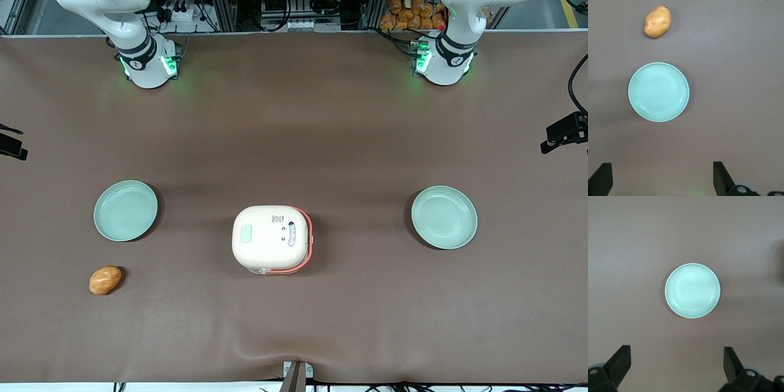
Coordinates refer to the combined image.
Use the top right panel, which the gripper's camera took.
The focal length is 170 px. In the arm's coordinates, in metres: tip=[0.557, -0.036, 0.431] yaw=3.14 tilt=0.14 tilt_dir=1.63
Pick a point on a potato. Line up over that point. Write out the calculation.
Potato: at (657, 22)
Where the gripper would land: (671, 83)
Offset right in the picture ≈ -0.031 m
Offset up in the picture ≈ 0.180 m
Picture right, in the arm's axes = (cos(yaw), sin(yaw)) = (cos(3.14), sin(3.14)) = (-1.000, 0.002)
Picture up, in the arm's axes = (-sin(yaw), cos(yaw)) = (-0.002, -1.000)
Move = offset right × picture right + offset up × picture up = -0.031 × (-1.000, 0.002) + 0.180 × (-0.002, -1.000) = (0.031, -0.180) m
Goal = tip + move = (0.557, -0.036) + (0.031, -0.180) = (0.588, -0.216) m
Distance to move = √(0.031² + (-0.180)²) = 0.183 m
Already lined up (within 0.02 m)? 0.183 ≥ 0.02, so no
